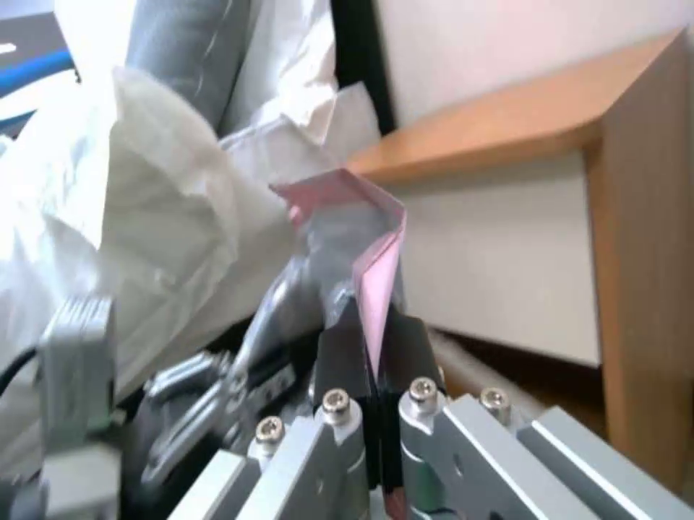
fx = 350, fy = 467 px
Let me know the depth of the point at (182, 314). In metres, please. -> The point at (182, 314) sits about 0.466 m away.
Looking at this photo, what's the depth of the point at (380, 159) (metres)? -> It's 0.436 m away.
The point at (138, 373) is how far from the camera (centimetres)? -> That's 44.5 cm.
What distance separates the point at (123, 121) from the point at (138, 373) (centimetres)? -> Around 23.7 cm, point to point.
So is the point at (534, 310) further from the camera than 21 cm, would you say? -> yes
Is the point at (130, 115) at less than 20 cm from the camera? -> no
